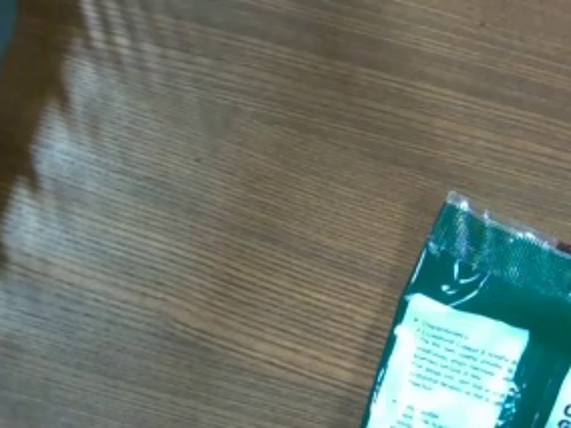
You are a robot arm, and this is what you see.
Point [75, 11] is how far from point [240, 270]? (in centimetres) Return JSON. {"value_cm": 13.6}
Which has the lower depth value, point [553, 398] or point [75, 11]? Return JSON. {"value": "point [553, 398]"}
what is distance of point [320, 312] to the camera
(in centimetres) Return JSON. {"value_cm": 27.9}
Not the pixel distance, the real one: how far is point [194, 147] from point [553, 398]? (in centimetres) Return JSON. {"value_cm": 18.6}
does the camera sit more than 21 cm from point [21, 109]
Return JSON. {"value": true}
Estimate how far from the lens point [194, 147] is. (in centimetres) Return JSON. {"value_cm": 29.0}
